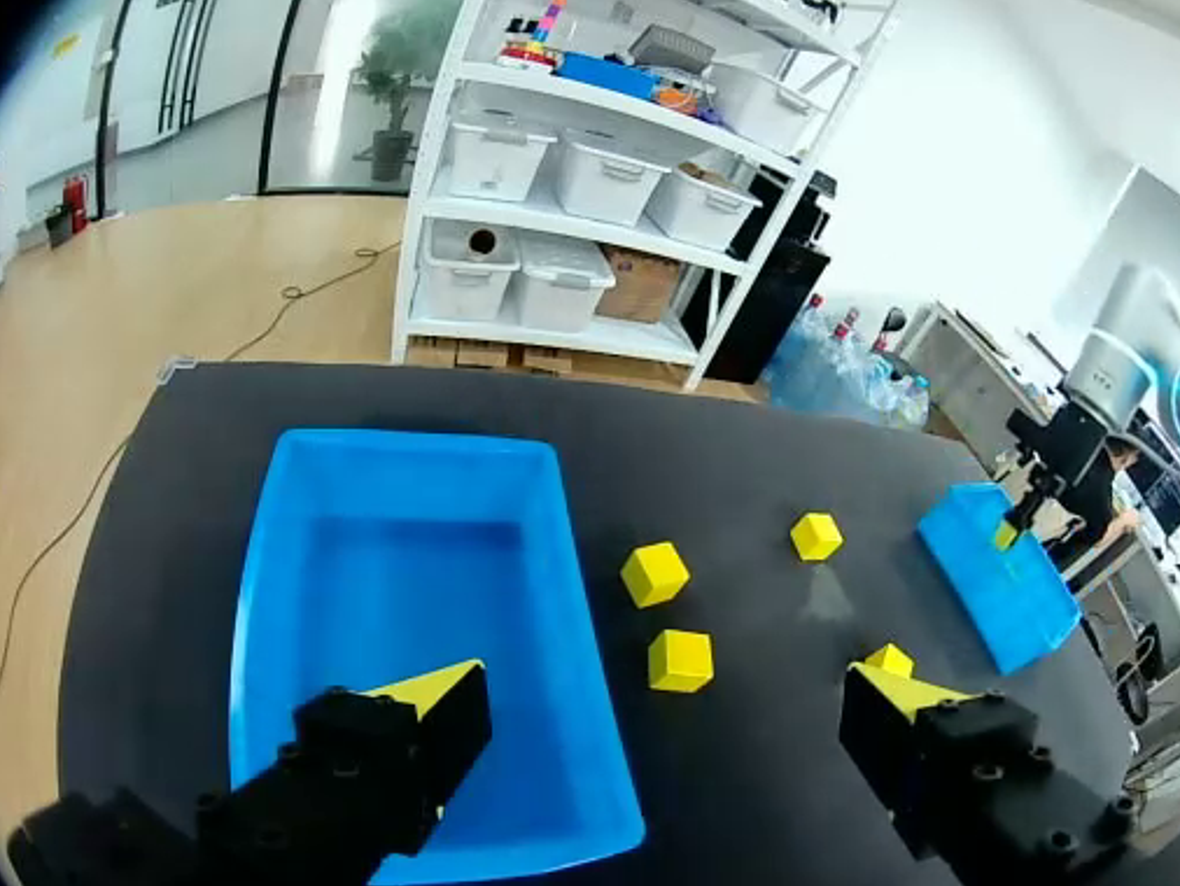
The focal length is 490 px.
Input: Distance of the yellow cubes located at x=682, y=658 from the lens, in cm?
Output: 28.1 centimetres
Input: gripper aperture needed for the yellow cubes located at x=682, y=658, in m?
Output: 0.038 metres
